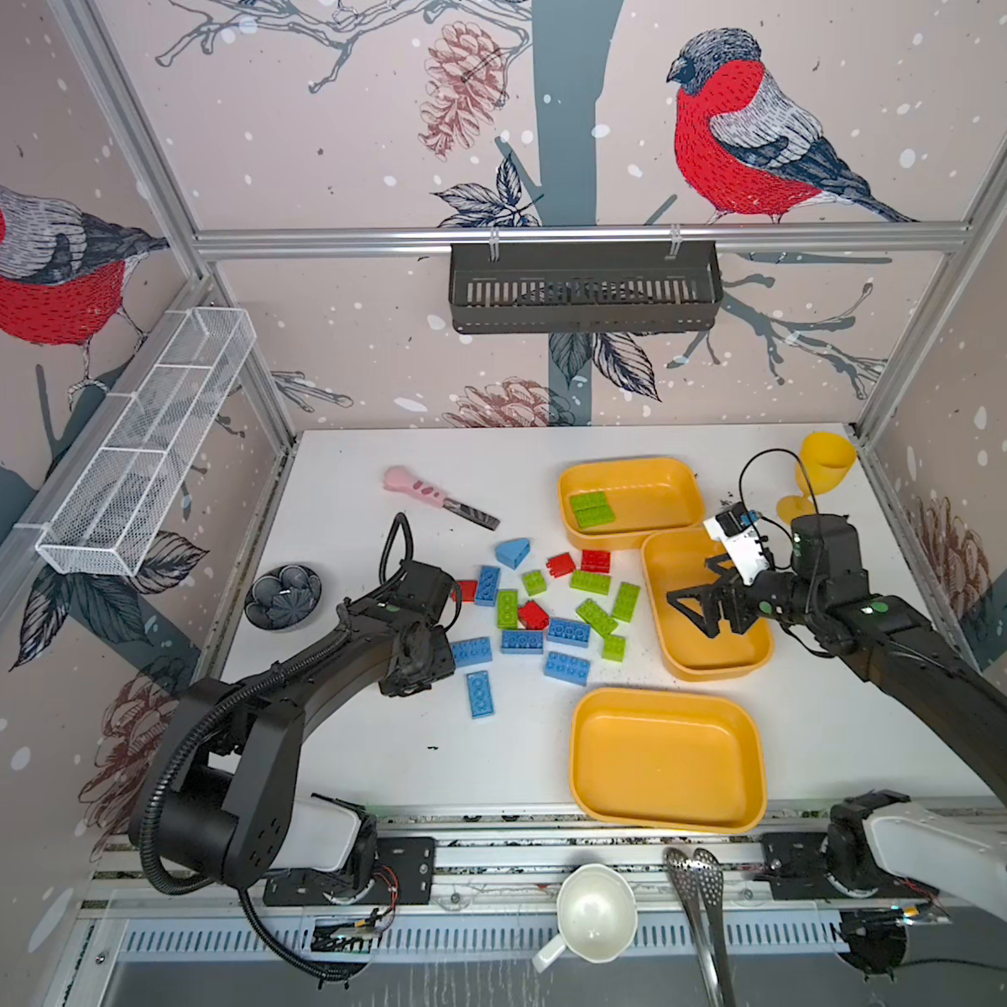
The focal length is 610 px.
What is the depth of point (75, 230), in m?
0.761
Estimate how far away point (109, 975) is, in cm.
68.8
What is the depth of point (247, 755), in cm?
43.9
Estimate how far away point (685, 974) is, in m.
0.682
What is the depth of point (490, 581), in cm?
99.8
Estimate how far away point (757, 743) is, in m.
0.849
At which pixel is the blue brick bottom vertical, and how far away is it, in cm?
(479, 687), 89.9 cm
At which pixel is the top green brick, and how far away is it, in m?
(601, 585), 1.007 m
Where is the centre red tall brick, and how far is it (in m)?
(534, 618), 0.957 m
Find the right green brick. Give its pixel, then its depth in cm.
(628, 596), 100.2 cm
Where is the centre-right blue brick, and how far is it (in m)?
(561, 631), 0.949 m
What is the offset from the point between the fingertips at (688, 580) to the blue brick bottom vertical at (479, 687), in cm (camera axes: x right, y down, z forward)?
-29.0, 17.0, 7.6
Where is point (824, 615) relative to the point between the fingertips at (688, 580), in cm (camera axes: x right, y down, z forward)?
9.5, 0.6, -19.3
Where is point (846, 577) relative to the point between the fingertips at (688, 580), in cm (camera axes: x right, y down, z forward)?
12.3, -3.1, -18.2
